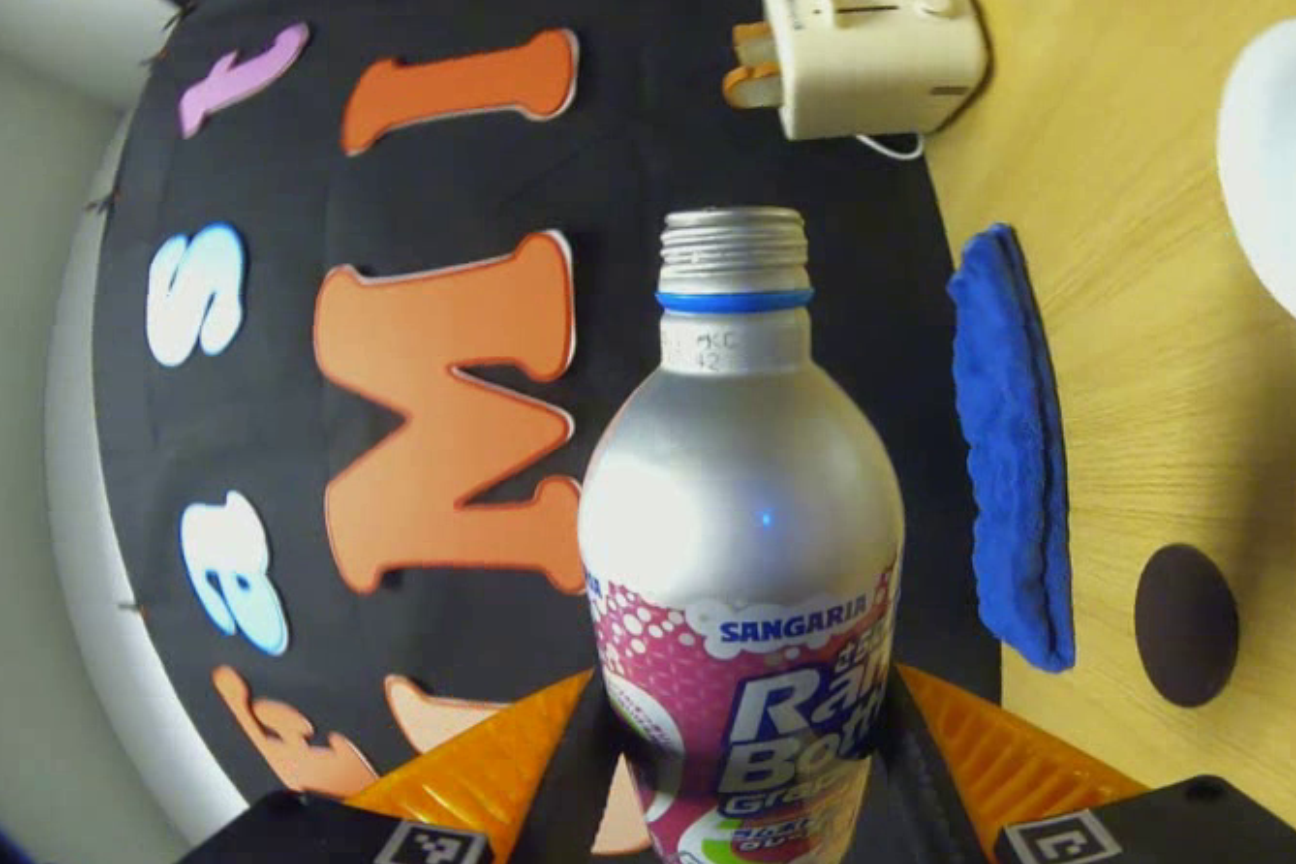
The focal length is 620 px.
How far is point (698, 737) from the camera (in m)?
0.101
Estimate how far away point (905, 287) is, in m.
0.546
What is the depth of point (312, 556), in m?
0.524
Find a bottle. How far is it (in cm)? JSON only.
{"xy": [737, 502], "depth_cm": 9.3}
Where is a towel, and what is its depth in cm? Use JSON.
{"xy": [1004, 351], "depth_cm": 40.8}
